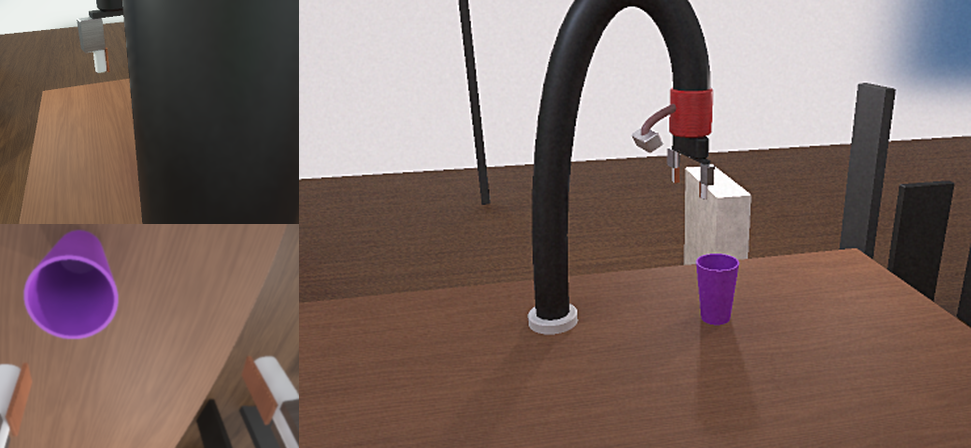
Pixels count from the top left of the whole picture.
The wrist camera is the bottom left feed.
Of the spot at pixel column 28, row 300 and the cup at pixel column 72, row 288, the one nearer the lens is the spot at pixel column 28, row 300.
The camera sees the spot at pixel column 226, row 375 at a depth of 1.656 m.
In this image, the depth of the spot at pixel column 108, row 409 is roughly 0.484 m.
